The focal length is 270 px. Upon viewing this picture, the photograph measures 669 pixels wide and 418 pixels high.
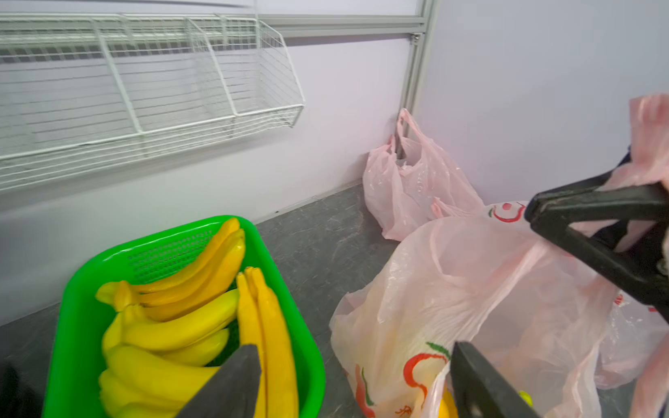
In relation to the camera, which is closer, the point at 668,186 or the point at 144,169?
the point at 668,186

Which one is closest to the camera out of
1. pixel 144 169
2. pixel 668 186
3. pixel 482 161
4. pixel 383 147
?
pixel 668 186

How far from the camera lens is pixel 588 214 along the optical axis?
11.2 cm

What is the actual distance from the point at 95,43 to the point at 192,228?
0.28 m

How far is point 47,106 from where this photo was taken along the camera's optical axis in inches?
15.53

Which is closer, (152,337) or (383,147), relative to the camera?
(152,337)

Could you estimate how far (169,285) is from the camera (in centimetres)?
49.1

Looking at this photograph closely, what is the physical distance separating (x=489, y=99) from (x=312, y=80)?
0.42 metres

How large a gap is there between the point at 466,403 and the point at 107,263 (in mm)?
547

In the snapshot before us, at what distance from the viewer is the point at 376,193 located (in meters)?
0.66

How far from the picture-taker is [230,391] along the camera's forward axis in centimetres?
7.9

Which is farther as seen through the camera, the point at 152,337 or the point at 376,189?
the point at 376,189

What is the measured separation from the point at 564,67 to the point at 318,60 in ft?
1.62

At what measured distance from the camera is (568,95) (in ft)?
1.68

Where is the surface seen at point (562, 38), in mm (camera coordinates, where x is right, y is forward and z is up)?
(440, 495, 308)

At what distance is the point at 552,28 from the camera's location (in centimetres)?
50.1

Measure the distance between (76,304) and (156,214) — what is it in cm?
20.0

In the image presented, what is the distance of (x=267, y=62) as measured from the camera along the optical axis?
0.54 meters

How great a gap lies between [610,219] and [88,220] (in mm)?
665

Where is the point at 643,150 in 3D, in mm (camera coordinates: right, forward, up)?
(131, 107, 23)

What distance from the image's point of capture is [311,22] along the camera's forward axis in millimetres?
515

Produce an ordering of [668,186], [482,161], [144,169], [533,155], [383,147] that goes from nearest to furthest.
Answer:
[668,186], [144,169], [533,155], [482,161], [383,147]

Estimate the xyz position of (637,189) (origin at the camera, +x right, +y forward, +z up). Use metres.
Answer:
(0.130, 0.109, 0.008)
